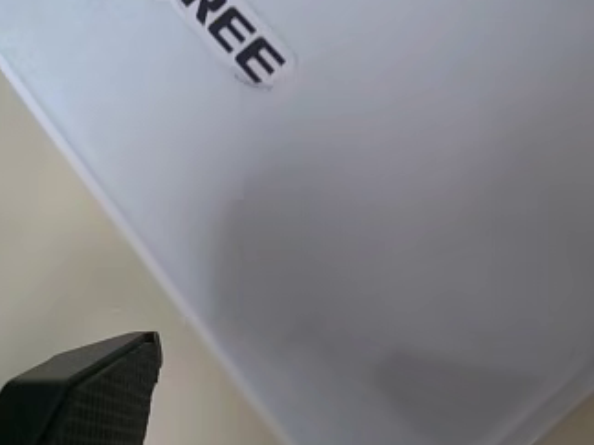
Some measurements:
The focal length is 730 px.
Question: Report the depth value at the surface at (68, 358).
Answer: Around 8.7 cm.

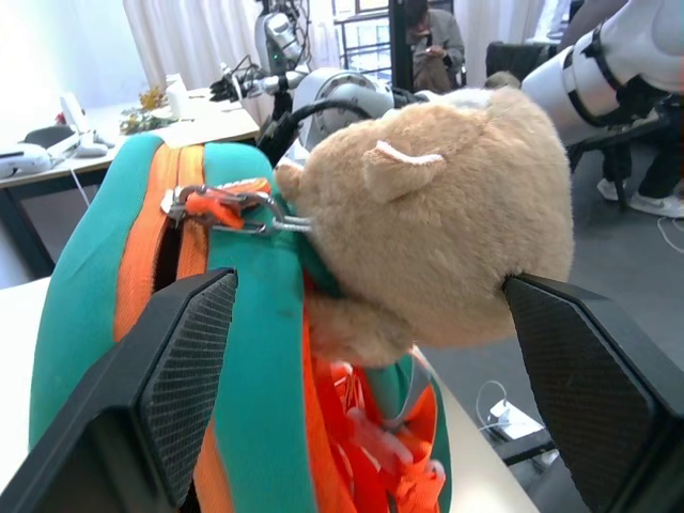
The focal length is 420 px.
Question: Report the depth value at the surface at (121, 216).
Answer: Around 13.6 cm.

